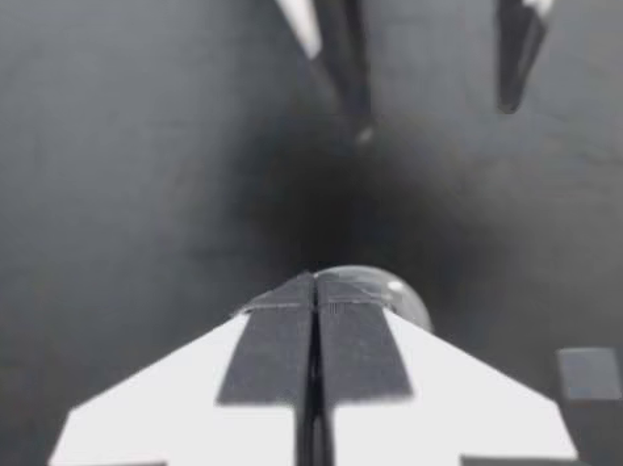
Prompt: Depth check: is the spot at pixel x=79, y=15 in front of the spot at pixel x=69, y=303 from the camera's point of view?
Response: no

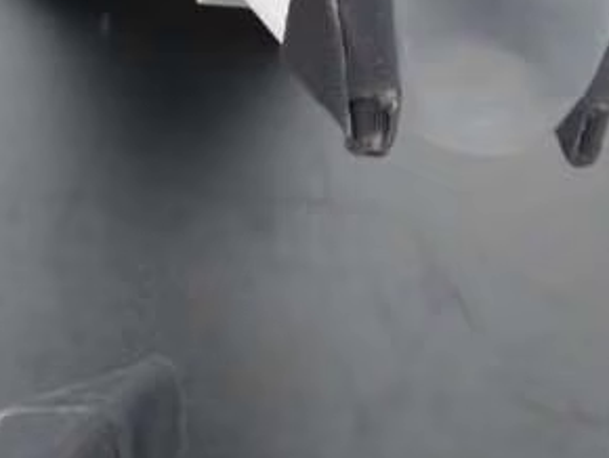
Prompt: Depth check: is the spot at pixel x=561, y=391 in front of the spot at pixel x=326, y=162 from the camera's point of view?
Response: yes

